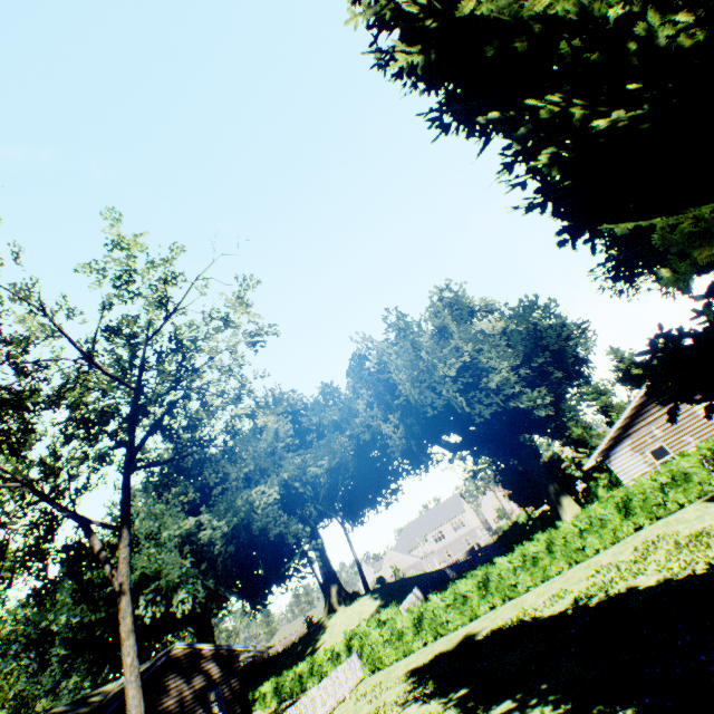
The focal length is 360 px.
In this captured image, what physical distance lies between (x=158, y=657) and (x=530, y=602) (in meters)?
21.9

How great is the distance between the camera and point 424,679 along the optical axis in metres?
14.5

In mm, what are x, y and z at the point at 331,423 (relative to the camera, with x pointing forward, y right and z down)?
(53750, -3779, 9994)

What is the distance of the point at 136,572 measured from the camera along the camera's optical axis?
93.5 feet

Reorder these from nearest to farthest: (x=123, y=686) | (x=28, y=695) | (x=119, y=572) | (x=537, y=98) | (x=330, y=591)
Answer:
(x=537, y=98) → (x=119, y=572) → (x=123, y=686) → (x=330, y=591) → (x=28, y=695)

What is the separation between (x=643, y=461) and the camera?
841 inches

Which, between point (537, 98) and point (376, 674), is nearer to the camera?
point (537, 98)

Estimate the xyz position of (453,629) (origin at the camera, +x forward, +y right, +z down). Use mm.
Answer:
(20422, 5520, 15604)

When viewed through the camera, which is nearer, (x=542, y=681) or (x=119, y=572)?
(x=542, y=681)

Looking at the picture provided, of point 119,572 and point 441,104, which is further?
point 119,572

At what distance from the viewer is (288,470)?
3984cm

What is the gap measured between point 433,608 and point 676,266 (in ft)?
74.4

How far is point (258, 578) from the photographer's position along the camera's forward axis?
34.0 meters

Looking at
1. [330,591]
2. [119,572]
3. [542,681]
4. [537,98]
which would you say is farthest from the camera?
[330,591]

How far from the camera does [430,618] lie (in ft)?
67.3

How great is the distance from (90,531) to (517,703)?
58.1 feet

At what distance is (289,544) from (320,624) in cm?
1695

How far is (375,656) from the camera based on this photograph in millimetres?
21281

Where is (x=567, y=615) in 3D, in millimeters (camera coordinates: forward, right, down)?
(12391, 7299, 8964)

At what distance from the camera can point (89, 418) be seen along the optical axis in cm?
1755

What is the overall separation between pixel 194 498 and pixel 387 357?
68.0ft

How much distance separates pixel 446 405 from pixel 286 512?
69.8 feet

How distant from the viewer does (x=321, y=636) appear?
40375 mm
